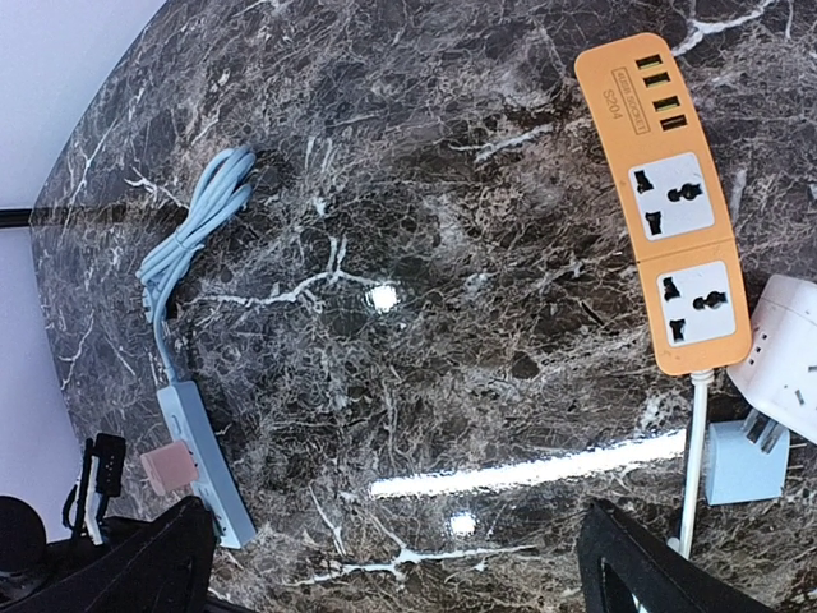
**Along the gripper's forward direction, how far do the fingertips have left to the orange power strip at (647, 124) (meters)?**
0.121 m

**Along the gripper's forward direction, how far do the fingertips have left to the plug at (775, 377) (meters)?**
0.043 m

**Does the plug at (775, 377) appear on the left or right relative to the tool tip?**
right

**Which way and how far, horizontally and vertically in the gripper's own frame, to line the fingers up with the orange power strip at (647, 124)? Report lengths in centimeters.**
right: 11.2 cm, then up: 9.1 cm

